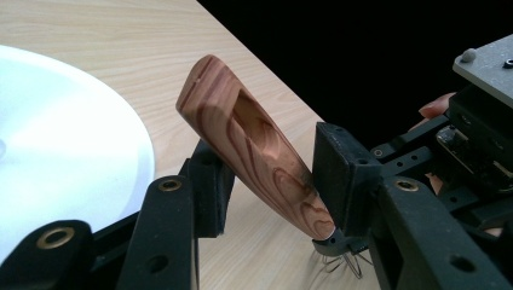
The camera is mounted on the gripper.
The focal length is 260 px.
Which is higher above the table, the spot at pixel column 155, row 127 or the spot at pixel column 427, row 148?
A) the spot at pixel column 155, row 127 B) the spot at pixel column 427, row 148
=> B
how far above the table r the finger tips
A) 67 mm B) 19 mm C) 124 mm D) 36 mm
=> C
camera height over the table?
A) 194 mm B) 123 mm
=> A
